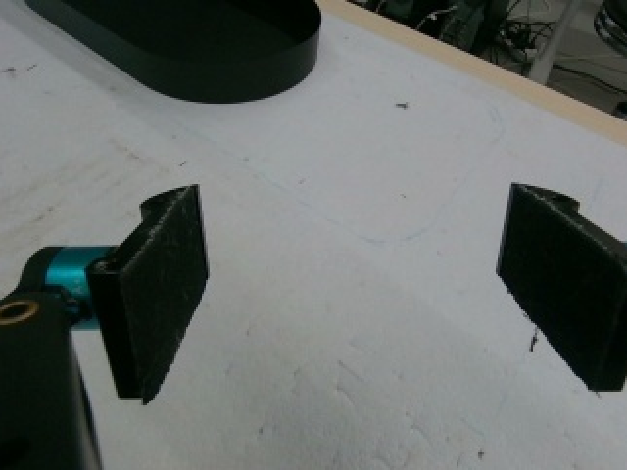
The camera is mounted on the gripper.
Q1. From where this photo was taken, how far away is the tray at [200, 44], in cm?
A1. 33.8 centimetres.

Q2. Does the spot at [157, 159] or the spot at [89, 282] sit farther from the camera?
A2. The spot at [157, 159].

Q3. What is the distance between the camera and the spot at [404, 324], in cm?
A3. 19.7 centimetres.

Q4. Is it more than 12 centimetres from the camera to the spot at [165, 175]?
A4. Yes.

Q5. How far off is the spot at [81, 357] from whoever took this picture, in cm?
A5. 17.5 centimetres.

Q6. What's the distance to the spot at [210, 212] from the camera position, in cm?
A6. 23.0 centimetres.

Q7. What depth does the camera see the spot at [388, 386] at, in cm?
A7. 17.8 centimetres.

